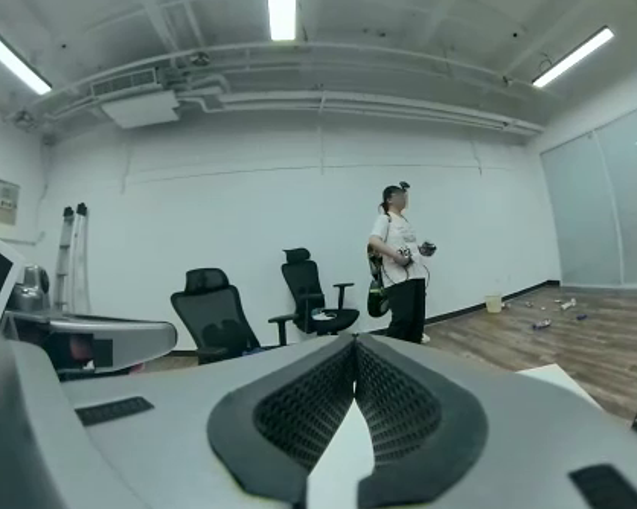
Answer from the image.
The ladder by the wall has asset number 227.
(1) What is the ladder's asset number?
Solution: 227
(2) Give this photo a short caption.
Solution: Gripper's view of a white-walled room
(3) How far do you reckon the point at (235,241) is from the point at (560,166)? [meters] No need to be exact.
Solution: 4.9
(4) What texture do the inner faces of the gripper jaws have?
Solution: They have a dark mesh-like pattern of small holes.
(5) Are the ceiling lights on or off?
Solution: The ceiling lights are on.
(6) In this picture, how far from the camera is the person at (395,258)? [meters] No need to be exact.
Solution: 1.8
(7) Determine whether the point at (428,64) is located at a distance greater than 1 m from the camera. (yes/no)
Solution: Yes.
